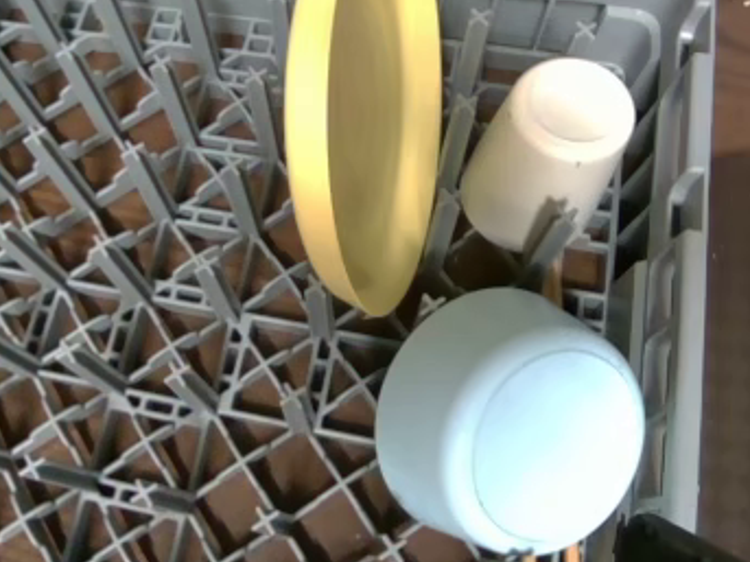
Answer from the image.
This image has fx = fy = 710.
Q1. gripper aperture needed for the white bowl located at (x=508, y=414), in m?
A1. 0.107 meters

